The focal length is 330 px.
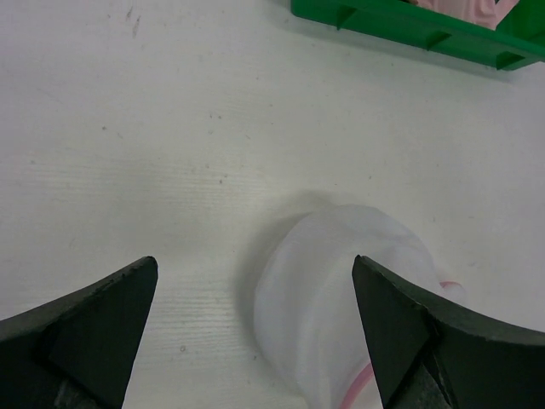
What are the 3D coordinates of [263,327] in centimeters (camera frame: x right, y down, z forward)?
(-1.2, 10.2, 28.2)

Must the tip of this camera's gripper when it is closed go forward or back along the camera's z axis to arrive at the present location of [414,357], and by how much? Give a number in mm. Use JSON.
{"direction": "back", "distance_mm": 60}

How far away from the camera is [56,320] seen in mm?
79

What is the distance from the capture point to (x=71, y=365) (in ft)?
0.269

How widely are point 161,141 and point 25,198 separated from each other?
4.16 inches

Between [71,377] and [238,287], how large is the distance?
0.214 metres

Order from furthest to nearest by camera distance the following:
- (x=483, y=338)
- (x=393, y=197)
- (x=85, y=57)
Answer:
(x=393, y=197)
(x=85, y=57)
(x=483, y=338)

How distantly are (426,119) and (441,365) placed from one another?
1.230 ft

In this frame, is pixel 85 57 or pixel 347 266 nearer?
pixel 347 266

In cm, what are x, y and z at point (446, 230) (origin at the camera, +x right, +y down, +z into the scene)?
(20.1, 2.8, 39.4)

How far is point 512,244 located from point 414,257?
0.969 feet

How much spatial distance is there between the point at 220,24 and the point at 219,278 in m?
0.231

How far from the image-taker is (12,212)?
9.28 inches

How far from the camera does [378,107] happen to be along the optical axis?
0.367m

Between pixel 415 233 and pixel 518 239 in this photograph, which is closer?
pixel 415 233

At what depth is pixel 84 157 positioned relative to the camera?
255 mm

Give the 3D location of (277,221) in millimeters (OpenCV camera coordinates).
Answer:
(-1, 13, 312)

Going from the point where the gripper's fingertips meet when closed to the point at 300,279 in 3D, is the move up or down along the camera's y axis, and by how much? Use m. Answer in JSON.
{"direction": "down", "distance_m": 0.030}

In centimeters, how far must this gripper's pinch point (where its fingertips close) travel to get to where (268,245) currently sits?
16.0

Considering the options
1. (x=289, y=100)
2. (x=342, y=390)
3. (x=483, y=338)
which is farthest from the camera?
(x=289, y=100)

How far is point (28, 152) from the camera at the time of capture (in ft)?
0.793

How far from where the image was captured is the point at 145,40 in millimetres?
279

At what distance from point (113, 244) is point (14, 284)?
0.069 metres

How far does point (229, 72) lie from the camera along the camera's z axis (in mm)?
305

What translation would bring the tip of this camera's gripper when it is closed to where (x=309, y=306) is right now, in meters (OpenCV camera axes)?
(0.031, 0.046, 0.089)

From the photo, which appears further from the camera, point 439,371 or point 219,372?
point 219,372

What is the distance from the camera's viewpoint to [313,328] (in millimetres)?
234
